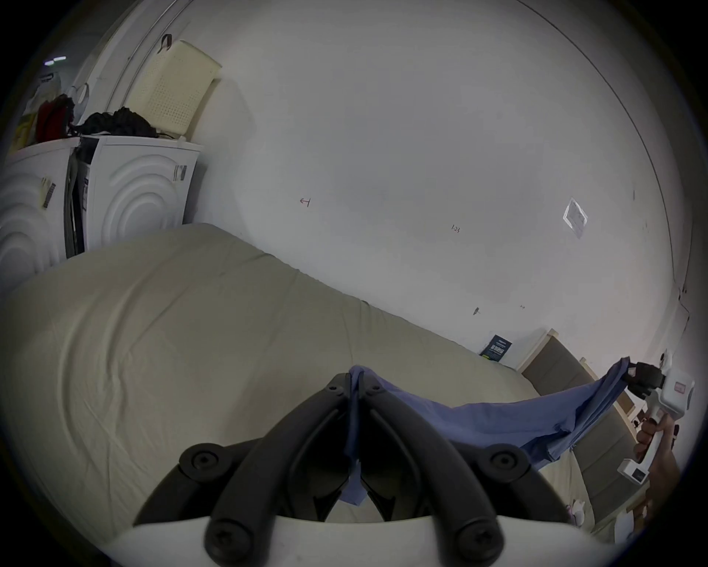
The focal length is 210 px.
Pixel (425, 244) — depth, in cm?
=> It's about 87.5 cm away.
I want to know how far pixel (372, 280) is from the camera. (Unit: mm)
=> Maybe 956 mm.
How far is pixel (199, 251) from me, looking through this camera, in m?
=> 0.602 m.
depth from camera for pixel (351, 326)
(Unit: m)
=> Somewhere near 0.679 m.
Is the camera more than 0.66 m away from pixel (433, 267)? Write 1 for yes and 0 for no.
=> 1
